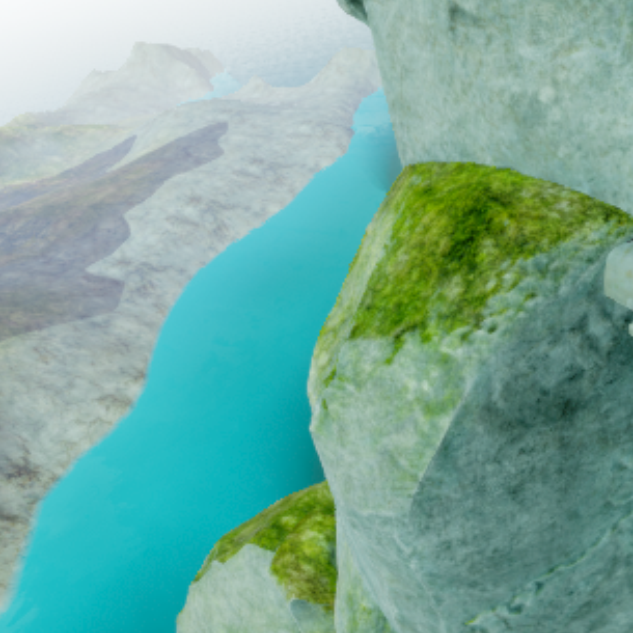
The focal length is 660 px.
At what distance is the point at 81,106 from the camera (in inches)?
3284

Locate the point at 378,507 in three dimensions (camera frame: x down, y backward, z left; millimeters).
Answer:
(929, -3088, -301)

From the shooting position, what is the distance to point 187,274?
4182 centimetres

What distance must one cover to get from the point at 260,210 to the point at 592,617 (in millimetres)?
44686

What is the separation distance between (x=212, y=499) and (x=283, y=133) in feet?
123

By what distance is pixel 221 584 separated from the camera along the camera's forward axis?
10.0 metres

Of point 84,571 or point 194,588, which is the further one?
point 84,571

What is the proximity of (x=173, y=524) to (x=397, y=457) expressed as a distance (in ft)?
78.4

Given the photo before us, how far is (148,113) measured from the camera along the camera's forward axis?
83.2 metres

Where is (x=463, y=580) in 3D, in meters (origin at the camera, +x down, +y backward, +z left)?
(1.41, -3.33, -0.79)

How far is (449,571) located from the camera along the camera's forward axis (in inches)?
129

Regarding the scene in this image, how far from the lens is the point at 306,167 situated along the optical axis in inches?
2069

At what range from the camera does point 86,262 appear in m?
41.4

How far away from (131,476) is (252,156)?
31567mm

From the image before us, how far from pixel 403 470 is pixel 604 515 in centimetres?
131

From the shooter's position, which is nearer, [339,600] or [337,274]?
[339,600]

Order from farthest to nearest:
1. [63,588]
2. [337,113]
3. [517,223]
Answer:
[337,113], [63,588], [517,223]

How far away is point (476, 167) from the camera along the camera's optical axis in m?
3.36

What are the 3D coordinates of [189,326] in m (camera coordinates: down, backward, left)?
(0.82, -37.60, 7.02)

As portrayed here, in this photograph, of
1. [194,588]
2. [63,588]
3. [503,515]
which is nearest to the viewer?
[503,515]

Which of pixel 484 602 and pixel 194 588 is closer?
pixel 484 602

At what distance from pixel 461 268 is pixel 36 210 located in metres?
51.2

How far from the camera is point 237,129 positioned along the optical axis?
57331 millimetres
